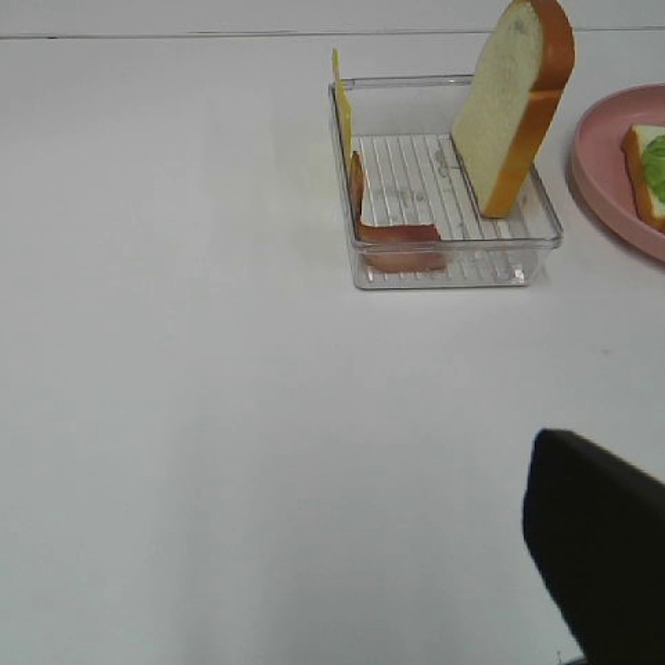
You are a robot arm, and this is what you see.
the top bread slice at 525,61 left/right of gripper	right
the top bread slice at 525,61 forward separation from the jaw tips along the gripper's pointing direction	37 cm
